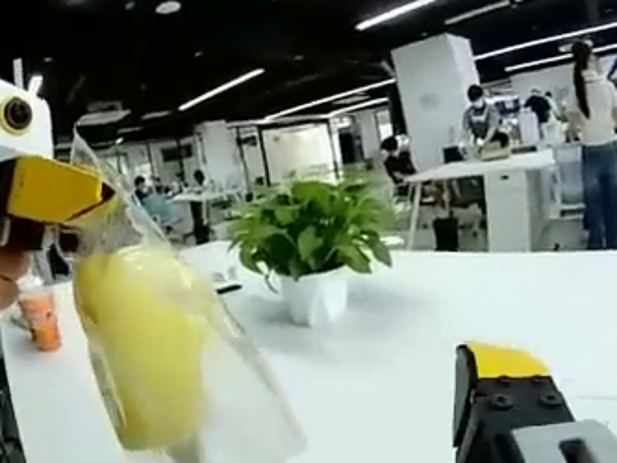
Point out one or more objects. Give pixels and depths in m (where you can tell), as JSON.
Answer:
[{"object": "potted plant", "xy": [310, 241], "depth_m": 0.722}, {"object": "orange cup", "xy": [39, 319], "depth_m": 0.783}, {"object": "clear plastic bag", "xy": [184, 393]}, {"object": "yellow silicone block", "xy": [143, 347]}]

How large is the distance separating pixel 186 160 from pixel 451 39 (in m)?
4.299

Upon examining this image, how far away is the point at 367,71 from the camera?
212.05 inches

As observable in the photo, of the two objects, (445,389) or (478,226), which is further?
(478,226)

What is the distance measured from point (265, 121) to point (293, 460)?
210.03 inches

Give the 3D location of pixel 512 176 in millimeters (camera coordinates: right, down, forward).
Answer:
(1640, -368, 2784)

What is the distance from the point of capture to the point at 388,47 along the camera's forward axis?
521.0cm

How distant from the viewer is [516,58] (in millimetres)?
5269

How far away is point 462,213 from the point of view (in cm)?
393.0

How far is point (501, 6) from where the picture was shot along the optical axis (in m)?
4.007

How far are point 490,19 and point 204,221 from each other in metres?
5.069

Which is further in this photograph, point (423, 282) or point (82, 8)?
point (82, 8)

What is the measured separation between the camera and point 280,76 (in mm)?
5205

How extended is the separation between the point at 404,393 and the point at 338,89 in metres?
5.339

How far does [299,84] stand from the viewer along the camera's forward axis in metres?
5.280

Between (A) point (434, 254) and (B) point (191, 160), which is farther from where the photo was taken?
(B) point (191, 160)

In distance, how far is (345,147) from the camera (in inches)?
215.11

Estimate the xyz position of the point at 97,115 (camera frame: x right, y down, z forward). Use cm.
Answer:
(-290.7, -159.2, 468.0)
